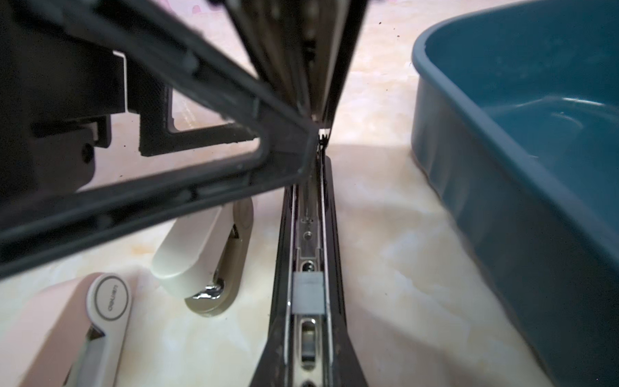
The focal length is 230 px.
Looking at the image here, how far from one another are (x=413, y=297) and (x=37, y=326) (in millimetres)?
162

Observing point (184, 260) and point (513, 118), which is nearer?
point (184, 260)

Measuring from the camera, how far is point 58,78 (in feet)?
0.24

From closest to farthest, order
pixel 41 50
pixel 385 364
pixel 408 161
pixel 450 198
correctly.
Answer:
pixel 41 50
pixel 385 364
pixel 450 198
pixel 408 161

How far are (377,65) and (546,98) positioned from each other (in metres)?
0.15

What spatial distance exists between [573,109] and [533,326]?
0.16 m

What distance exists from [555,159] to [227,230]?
20.2 centimetres

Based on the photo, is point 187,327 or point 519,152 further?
point 187,327

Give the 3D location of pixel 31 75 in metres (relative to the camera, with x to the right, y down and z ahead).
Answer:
(-0.080, -0.032, 0.065)

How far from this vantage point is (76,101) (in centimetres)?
8.3

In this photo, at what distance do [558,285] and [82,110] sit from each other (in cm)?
17.1

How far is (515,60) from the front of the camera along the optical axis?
0.15 meters

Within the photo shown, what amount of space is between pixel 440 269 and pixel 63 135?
0.534 ft

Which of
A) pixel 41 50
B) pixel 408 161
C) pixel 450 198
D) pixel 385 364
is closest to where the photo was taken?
pixel 41 50

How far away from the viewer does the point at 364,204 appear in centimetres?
14.8

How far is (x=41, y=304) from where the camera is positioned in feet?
0.32

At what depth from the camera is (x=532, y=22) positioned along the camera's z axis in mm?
142

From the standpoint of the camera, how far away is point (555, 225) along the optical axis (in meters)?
0.07

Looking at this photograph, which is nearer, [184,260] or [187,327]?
[184,260]

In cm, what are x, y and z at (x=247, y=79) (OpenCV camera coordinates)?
(-1.3, -2.2, 4.9)

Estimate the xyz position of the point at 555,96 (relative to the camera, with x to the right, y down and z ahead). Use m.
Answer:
(0.172, -0.064, 0.166)

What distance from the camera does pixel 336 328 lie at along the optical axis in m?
0.07

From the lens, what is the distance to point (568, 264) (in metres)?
0.07
